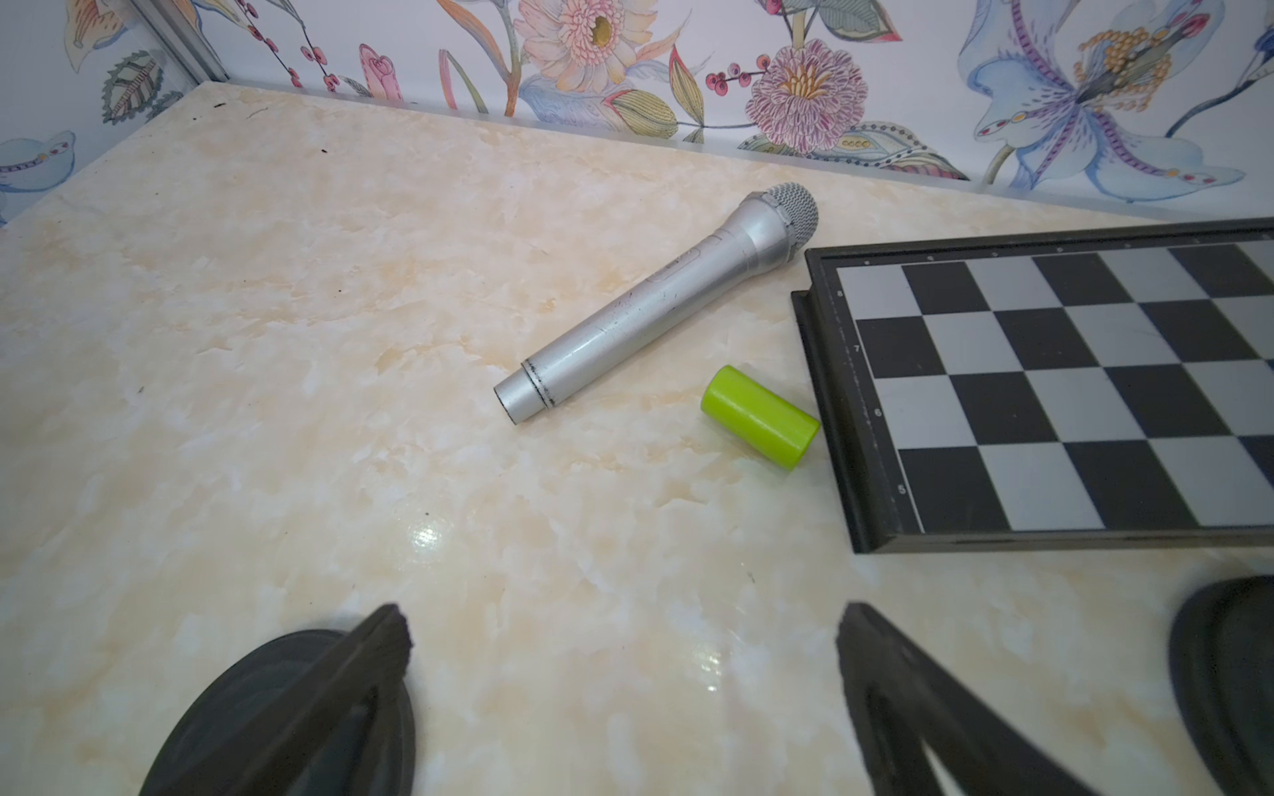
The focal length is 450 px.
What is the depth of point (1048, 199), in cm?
37.3
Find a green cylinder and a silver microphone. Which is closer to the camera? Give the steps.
Green cylinder: at (758, 416), depth ≈ 24.2 cm
Silver microphone: at (654, 304), depth ≈ 27.6 cm
Comparison: 24.2 < 27.6
Answer: green cylinder
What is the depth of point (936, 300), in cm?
25.8
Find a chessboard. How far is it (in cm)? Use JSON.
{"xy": [1069, 385], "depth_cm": 22.6}
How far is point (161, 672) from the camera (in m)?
0.22
